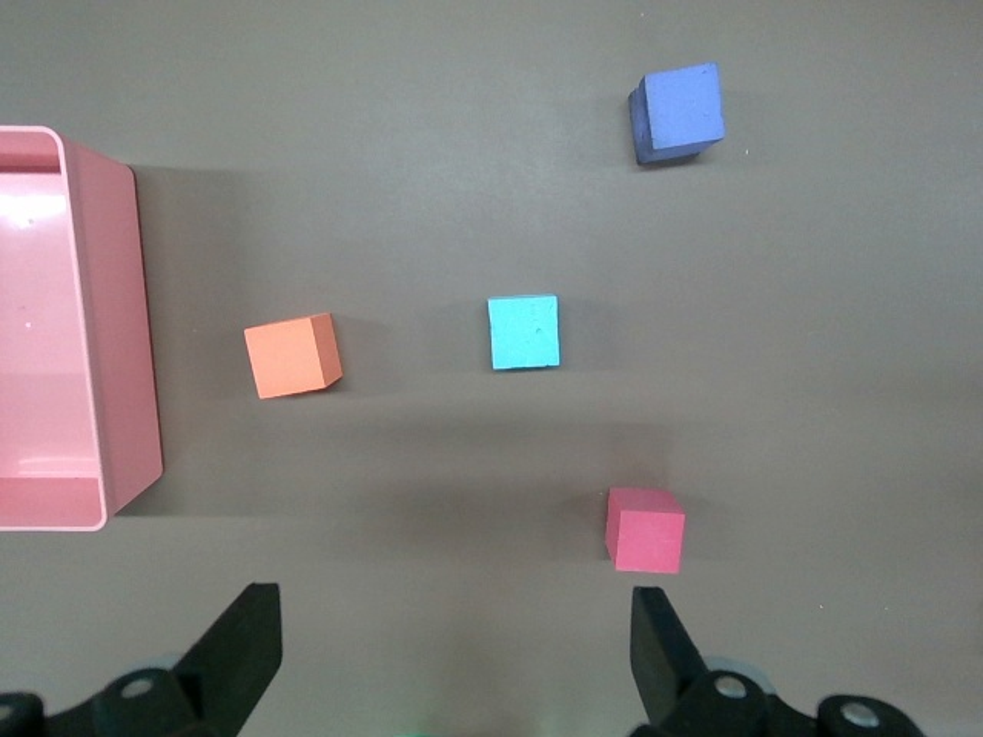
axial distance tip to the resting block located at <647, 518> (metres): 0.359
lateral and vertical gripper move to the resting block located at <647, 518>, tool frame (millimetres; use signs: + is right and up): (144, -97)
